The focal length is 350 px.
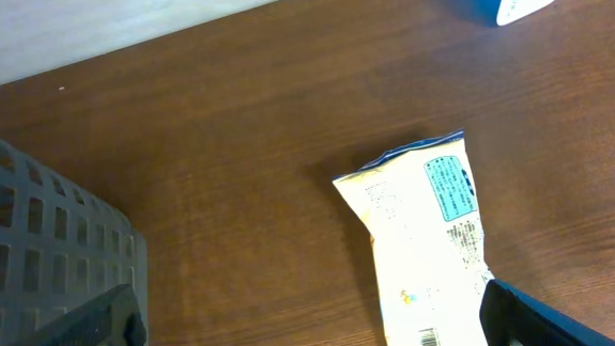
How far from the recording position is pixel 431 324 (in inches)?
11.93

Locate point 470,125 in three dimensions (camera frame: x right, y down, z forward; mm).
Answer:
(179, -52, 379)

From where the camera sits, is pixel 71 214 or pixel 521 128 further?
pixel 521 128

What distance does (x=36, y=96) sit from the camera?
0.49 meters

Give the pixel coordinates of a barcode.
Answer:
(429, 344)

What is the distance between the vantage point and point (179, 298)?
0.36 metres

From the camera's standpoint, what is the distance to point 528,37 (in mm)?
405

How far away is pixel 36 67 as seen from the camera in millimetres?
507

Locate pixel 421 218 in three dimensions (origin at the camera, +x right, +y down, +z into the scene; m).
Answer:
(0.104, 0.042, 0.315)

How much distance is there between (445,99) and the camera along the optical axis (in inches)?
15.54

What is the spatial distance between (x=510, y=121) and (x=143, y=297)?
1.426ft

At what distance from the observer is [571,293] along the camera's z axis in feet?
1.01

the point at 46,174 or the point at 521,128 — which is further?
the point at 521,128

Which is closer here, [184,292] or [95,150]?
[184,292]

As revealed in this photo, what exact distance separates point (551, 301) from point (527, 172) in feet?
0.41

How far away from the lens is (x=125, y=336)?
8.8 centimetres

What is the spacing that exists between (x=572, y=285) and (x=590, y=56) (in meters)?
0.26

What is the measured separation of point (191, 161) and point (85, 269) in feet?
0.59

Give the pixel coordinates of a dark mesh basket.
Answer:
(33,242)
